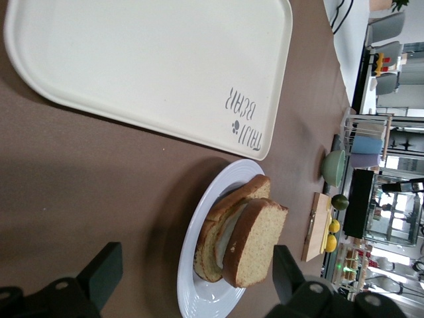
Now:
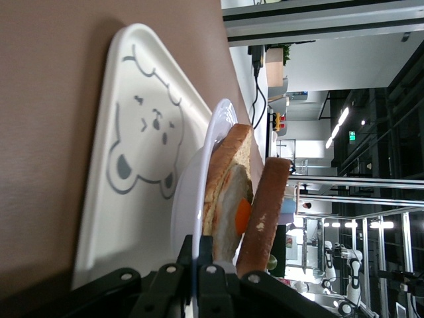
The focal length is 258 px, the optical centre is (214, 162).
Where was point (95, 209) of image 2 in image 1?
out of view
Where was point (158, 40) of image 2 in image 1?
out of view
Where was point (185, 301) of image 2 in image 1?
on the gripper
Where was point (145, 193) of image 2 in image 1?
out of view
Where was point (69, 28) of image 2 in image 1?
out of view
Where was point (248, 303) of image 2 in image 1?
on the gripper
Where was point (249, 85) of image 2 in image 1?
out of view
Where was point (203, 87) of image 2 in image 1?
out of view
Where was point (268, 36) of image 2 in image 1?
out of view
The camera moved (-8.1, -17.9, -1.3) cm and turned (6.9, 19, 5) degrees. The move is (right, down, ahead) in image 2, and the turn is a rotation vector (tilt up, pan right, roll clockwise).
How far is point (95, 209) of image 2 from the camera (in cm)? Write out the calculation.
In image 1: out of view, so can't triangulate
Estimated depth ≈ 13.8 cm
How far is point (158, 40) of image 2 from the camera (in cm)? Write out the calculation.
In image 1: out of view, so can't triangulate
Estimated depth ≈ 18.2 cm
